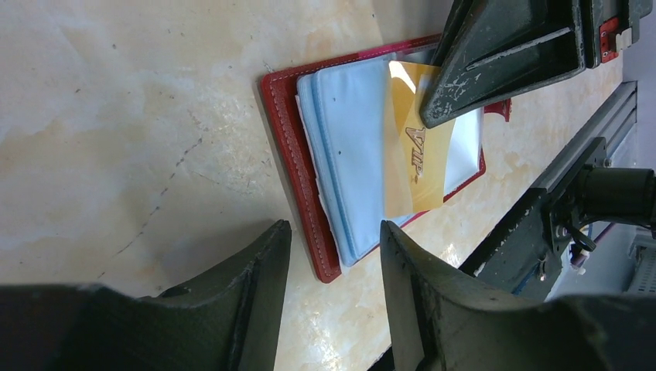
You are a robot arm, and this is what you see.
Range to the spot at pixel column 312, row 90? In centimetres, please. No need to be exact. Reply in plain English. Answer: Estimated at 15 cm.
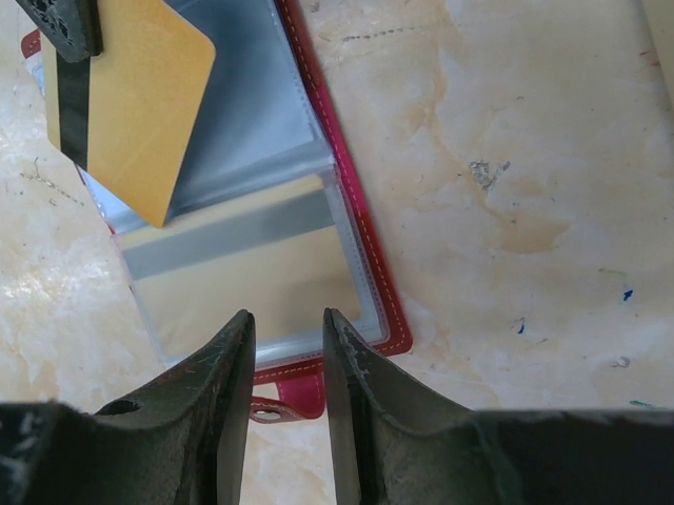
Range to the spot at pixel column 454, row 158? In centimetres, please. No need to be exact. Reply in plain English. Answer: Estimated at 15 cm.
